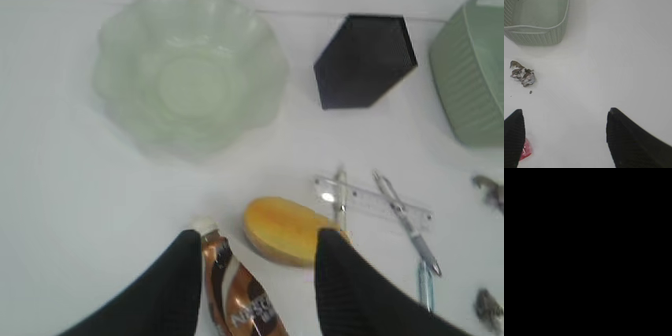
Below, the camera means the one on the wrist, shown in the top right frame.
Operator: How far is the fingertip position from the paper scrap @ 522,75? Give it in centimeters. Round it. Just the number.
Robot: 27
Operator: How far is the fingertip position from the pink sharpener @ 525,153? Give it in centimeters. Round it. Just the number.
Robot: 24
